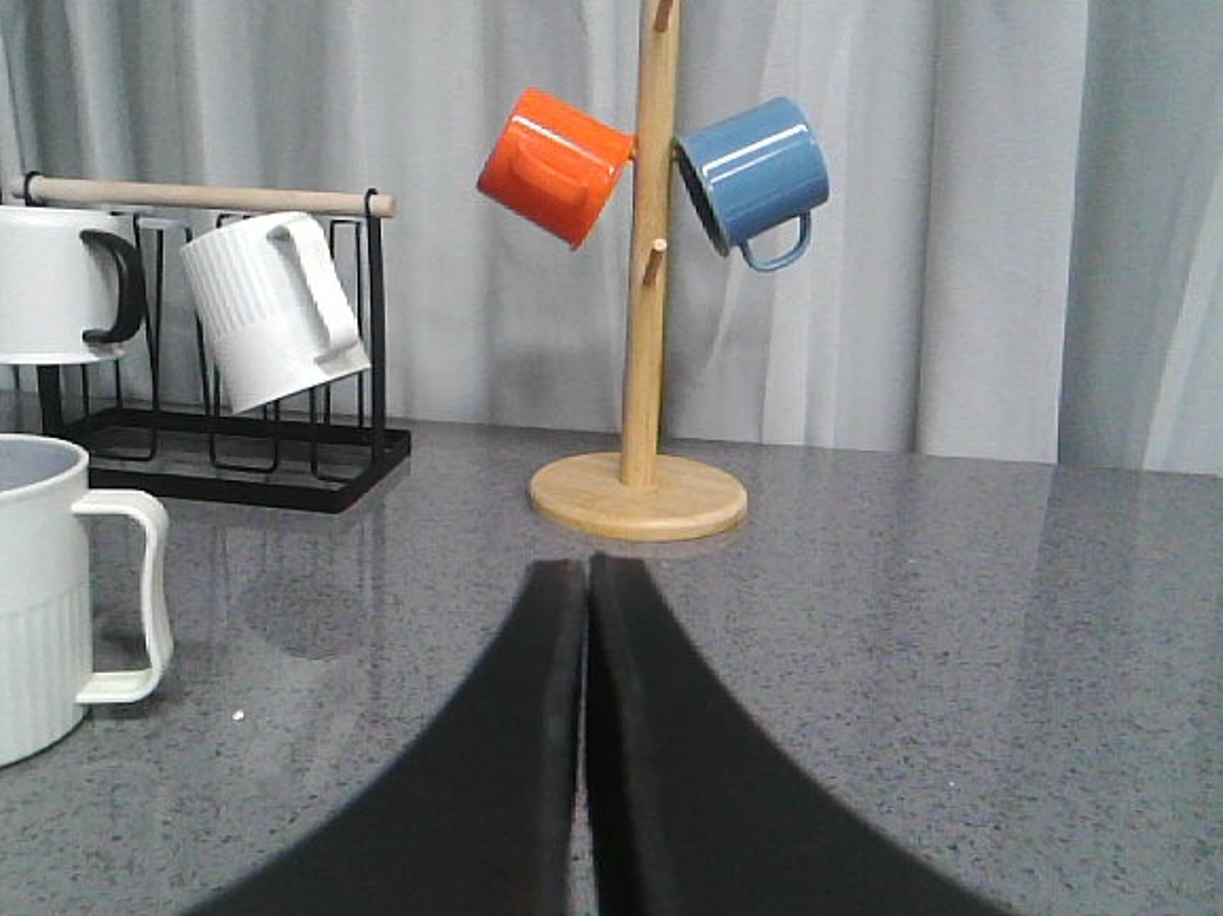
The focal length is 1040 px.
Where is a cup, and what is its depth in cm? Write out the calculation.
Pixel: (7, 601)
Endpoints: (42, 436), (42, 752)
Apparent size = 752 - 436 = 316 px
True size ≈ 11.0 cm
Distance = focal length × true size / apparent size = 1040 × 11.0 / 316 = 36.2 cm
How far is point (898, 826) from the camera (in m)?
0.341
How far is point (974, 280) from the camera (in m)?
0.717
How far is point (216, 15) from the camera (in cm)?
79.7
